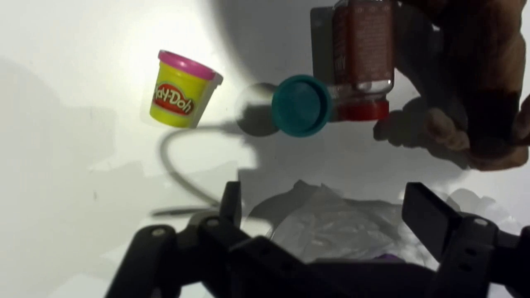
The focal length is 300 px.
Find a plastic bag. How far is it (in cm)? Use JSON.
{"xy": [331, 223], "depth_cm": 30.1}
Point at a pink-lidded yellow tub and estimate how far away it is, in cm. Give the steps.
Pixel: (178, 92)
Edges: (169, 125), (188, 59)
Size in the image = √((188 - 169)² + (125 - 59)²) = 69 px
Real size ≈ 5.8 cm
Depth = focal length × real size / size in the image = 300 × 5.8 / 69 = 25.2 cm
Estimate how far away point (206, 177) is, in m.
0.313
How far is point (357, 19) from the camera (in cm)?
25.8
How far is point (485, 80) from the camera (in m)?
0.266
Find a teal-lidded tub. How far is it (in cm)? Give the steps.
Pixel: (301, 105)
Edges: (301, 74), (301, 137)
Size in the image = 137 - 74 = 63 px
Real size ≈ 5.1 cm
Depth = focal length × real size / size in the image = 300 × 5.1 / 63 = 24.3 cm
